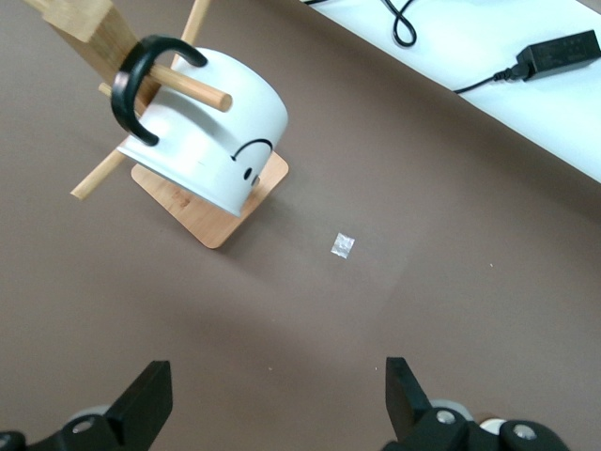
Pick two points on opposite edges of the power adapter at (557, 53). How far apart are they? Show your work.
Real size: about 4.7 cm
Edges: (554, 39), (563, 71)
Apparent size = sqrt((563 - 554)^2 + (71 - 39)^2) = 33 px
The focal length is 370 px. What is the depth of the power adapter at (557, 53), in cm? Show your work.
Depth = focal length * real size / apparent size = 370 * 4.7 / 33 = 52.7 cm
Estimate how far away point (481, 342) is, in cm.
50.8
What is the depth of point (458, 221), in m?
0.522
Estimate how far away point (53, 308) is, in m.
0.484
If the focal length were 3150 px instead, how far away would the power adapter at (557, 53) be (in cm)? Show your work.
Depth = focal length * real size / apparent size = 3150 * 4.7 / 33 = 448.6 cm
